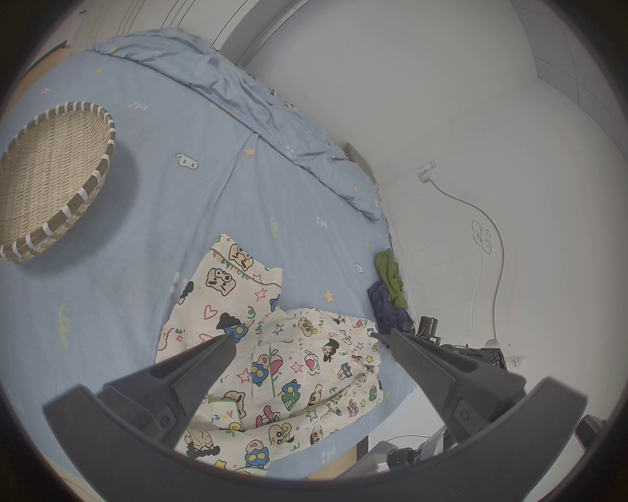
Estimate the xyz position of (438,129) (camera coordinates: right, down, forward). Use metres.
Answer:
(1.170, -1.139, 1.142)

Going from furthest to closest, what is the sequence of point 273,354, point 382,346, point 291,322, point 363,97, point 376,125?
point 376,125 > point 363,97 > point 382,346 > point 291,322 > point 273,354

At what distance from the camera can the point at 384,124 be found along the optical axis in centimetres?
129.9

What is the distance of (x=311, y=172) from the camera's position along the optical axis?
0.63 meters

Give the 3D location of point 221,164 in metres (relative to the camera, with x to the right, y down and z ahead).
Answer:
(-0.213, -0.200, 0.338)

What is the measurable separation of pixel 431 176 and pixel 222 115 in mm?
1374

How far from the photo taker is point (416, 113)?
1139 millimetres

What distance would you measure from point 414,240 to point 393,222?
242mm

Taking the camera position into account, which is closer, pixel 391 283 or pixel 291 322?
pixel 291 322

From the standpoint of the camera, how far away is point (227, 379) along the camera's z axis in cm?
19.2

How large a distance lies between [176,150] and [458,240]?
128.5 cm

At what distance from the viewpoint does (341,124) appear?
132.9 cm

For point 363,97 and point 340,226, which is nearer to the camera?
point 340,226

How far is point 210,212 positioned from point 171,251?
4.20 inches

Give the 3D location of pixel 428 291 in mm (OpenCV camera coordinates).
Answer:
(677, 238, 865)

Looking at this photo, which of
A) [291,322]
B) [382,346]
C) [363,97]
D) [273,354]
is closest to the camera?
[273,354]

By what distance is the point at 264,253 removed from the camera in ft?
1.14

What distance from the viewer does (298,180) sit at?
55.2 cm

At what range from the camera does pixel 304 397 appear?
0.26m

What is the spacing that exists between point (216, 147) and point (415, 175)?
1415 millimetres

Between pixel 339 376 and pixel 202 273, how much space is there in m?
0.38

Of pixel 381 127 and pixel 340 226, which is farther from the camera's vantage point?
pixel 381 127

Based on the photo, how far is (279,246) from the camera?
1.254 ft
